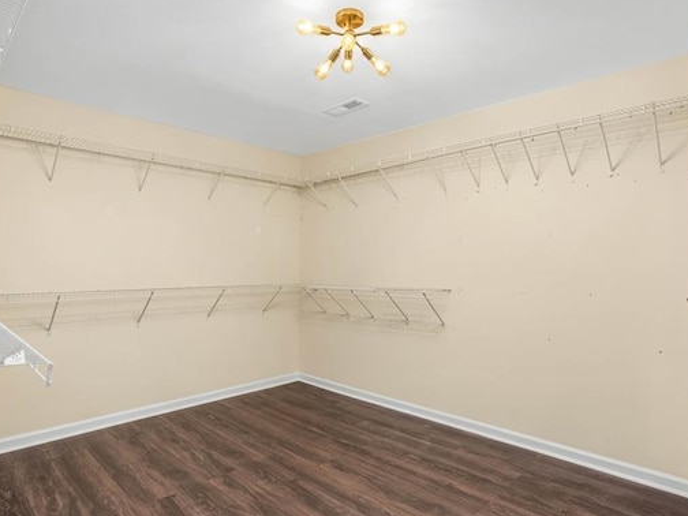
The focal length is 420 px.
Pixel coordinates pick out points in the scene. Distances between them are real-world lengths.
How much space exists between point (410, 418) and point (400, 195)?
1.90 metres

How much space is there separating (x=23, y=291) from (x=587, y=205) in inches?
150

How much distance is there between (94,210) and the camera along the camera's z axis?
330 cm

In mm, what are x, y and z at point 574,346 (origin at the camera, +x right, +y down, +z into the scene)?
(1486, 568, 2656)

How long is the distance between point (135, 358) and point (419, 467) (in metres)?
2.39

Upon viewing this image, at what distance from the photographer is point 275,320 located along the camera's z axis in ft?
14.6

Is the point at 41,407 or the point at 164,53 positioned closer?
the point at 164,53

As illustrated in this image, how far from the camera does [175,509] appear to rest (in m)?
2.18

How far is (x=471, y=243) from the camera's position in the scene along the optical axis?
126 inches

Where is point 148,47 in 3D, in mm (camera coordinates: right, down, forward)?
(-1072, -1159, 2375)

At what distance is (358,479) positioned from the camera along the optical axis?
2.46 m

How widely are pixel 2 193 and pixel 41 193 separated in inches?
8.6

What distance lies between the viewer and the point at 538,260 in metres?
2.84

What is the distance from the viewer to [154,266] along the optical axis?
11.8ft

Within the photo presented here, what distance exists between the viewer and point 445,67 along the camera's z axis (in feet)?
8.33

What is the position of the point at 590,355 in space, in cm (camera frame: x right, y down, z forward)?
(155, 61, 258)

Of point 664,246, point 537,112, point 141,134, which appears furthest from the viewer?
point 141,134

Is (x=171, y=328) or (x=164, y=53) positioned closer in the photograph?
(x=164, y=53)

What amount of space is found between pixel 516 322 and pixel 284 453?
1829mm

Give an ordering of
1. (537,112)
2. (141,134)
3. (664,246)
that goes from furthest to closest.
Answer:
1. (141,134)
2. (537,112)
3. (664,246)

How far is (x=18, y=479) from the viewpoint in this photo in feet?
8.20

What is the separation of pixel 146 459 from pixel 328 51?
2746 mm

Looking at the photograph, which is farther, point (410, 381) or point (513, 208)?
point (410, 381)
